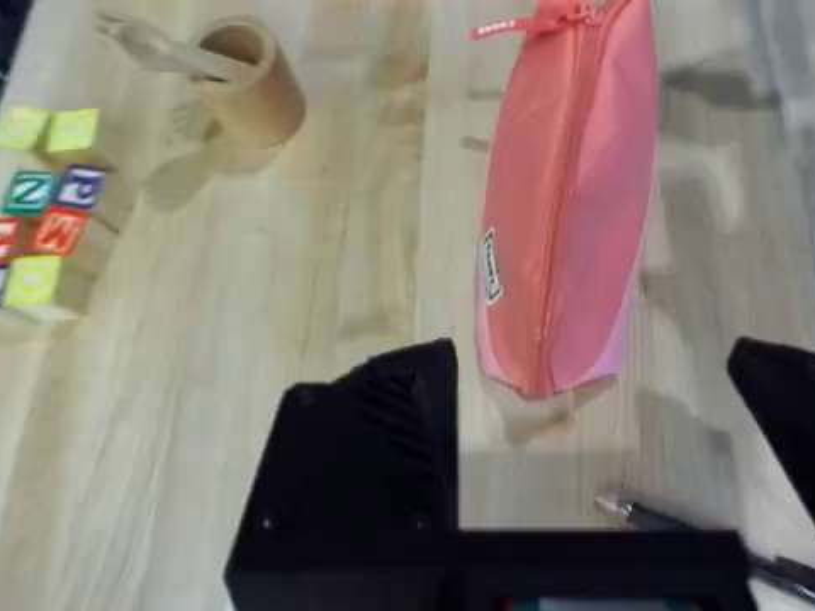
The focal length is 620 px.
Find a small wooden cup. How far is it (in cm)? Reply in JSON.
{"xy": [257, 104], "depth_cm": 37.9}
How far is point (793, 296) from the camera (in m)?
0.35
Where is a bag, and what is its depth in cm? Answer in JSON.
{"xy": [578, 124], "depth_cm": 30.8}
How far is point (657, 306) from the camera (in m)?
0.35
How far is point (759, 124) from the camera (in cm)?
38.8
